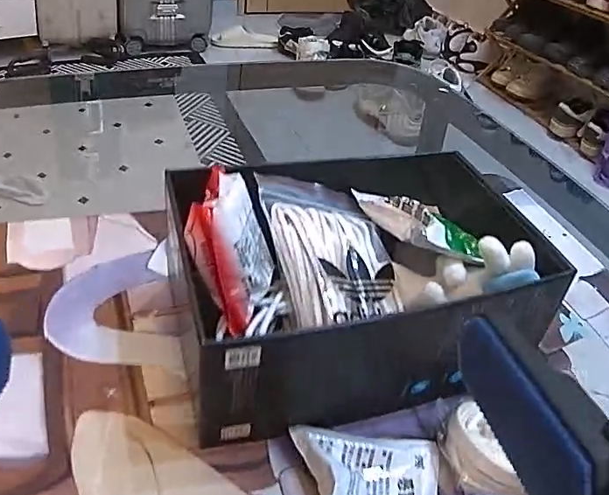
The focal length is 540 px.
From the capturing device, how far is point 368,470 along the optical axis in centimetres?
22.4

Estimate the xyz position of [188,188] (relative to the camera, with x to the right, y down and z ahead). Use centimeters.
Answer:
(-6.0, -3.0, 27.2)

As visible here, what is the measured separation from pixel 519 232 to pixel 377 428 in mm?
123

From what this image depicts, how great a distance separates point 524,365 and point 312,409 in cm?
14.8

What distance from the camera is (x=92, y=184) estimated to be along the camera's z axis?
0.39 meters

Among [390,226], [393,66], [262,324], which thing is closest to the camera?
[262,324]

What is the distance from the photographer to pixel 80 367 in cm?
25.0

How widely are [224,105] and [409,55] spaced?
4.831 feet

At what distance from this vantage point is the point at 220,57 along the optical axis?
6.084ft

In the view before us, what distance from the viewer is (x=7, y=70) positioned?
61.72 inches

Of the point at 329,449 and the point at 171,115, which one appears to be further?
the point at 171,115

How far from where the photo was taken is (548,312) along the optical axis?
25.0cm

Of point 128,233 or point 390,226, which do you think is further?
point 128,233

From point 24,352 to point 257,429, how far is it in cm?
12.7

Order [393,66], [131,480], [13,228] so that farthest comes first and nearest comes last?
[393,66], [13,228], [131,480]

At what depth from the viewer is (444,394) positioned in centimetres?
26.2

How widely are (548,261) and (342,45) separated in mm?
1815

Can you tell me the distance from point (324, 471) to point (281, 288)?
0.09 metres

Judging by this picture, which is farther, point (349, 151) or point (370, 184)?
point (349, 151)

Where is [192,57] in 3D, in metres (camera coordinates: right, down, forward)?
(-0.404, -0.688, 1.834)

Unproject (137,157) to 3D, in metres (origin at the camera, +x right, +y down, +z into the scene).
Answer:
(-0.138, -0.073, 0.426)

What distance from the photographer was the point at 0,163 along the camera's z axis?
38.9 centimetres

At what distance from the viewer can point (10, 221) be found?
334 mm
